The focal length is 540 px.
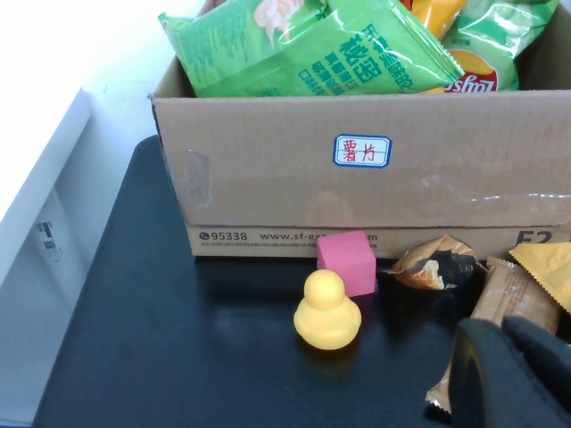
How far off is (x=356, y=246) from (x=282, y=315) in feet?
0.244

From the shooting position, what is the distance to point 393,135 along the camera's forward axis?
1.128 ft

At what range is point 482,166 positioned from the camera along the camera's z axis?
35.7cm

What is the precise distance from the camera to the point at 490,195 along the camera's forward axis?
1.225 feet

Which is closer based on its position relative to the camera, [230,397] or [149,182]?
[230,397]

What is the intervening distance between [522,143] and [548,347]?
27.8cm

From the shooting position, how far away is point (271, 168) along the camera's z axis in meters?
0.371

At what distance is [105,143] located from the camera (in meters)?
0.617

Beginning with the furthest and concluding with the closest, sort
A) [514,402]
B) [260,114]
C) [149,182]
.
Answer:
[149,182]
[260,114]
[514,402]

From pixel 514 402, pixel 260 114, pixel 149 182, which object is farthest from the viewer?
pixel 149 182

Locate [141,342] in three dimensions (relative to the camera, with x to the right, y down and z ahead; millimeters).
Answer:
(-100, 86, 384)

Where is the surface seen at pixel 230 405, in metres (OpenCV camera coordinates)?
(-0.032, 0.116, 0.341)

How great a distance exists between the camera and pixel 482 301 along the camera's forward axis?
37.3 centimetres

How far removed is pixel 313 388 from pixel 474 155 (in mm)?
183

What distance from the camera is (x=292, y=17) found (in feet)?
1.076

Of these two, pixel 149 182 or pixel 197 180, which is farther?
pixel 149 182

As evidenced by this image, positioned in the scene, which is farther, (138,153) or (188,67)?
(138,153)

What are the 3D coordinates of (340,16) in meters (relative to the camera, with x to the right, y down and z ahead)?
(0.033, -0.118, 0.312)

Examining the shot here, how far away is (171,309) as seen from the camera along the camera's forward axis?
0.406 m

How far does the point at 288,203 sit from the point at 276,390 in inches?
5.13

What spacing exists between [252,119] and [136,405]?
197mm

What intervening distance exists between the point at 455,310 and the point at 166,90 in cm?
25.6

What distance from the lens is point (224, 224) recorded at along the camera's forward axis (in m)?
0.413
